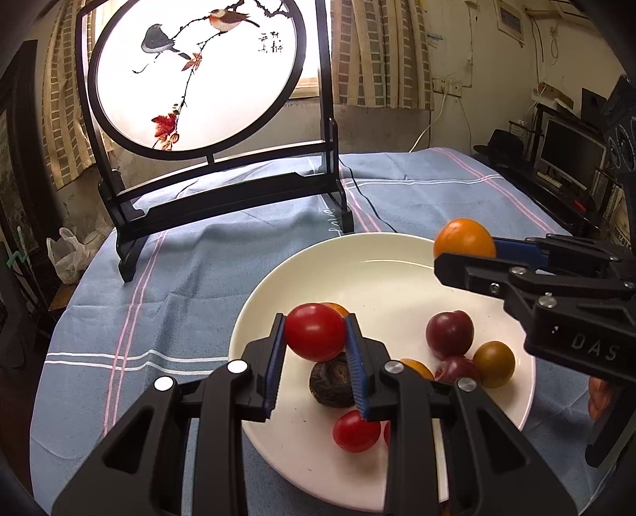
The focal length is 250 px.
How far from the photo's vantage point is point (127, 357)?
18.7 cm

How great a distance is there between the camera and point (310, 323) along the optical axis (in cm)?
10.4

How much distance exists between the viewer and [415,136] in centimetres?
95.3

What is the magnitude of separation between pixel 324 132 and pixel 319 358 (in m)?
0.30

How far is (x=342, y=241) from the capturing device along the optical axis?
254mm

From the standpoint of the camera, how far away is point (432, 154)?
0.56 metres

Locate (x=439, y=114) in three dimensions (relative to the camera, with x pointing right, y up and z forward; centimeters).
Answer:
(58.6, 68.9, 89.0)

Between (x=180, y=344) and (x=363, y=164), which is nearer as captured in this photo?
(x=180, y=344)

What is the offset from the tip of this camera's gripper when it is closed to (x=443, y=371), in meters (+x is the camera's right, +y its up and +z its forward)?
(0.089, -0.041, 0.009)

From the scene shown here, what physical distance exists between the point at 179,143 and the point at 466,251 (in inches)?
13.17

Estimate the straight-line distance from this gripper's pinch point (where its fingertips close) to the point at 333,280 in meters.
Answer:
0.12

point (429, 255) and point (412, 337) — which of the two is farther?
point (429, 255)

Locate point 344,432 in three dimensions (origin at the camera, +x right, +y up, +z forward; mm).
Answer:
(18, -103, 120)

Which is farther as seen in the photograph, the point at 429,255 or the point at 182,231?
the point at 182,231

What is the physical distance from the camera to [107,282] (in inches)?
10.70

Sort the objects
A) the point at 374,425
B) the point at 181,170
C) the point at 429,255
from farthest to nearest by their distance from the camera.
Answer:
the point at 181,170
the point at 429,255
the point at 374,425

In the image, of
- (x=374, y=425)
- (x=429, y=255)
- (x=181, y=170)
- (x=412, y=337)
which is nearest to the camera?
(x=374, y=425)

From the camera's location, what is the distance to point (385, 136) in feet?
3.15

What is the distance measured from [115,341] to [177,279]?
0.373 ft

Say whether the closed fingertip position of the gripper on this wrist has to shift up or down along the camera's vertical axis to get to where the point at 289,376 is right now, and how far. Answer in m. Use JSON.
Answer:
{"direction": "down", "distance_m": 0.055}

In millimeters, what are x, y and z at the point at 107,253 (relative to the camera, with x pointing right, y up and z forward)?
(-369, 15, 320)

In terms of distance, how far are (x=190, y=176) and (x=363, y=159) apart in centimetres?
38.8

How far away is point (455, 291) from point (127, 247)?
1.454 ft

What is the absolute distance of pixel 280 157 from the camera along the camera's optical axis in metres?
0.31

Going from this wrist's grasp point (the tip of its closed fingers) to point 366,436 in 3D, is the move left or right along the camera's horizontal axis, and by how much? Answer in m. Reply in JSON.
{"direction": "right", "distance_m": 0.031}

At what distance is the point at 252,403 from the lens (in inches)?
2.53

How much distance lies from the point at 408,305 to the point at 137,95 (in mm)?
404
